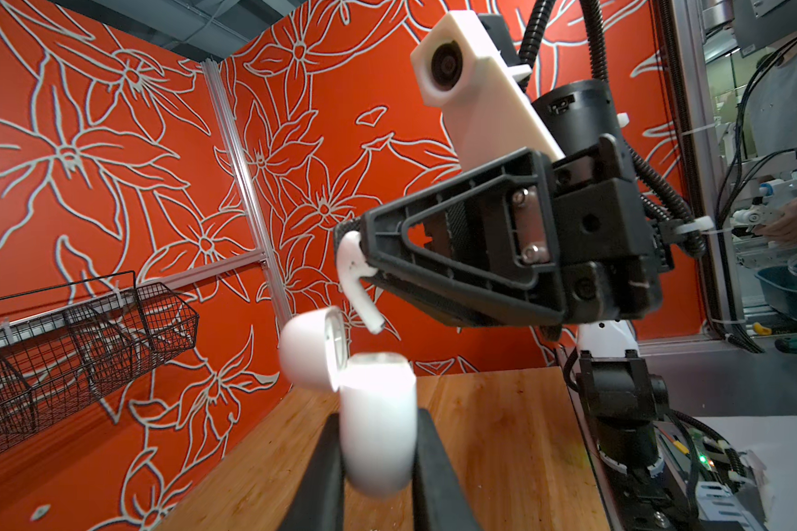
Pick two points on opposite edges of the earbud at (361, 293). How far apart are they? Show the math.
Physical size ≈ 3.2 cm
Edges: (350, 231), (368, 329)
Size in the image = sqrt((368 - 350)^2 + (329 - 231)^2) = 100 px
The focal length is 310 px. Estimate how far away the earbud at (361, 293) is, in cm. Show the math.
Depth = focal length * physical size / size in the image = 310 * 3.2 / 100 = 9.9 cm
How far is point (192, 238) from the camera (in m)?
0.77
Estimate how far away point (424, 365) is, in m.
0.85
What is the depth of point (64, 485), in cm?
49.2
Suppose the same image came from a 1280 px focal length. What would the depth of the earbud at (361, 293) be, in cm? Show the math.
Depth = focal length * physical size / size in the image = 1280 * 3.2 / 100 = 41.0 cm
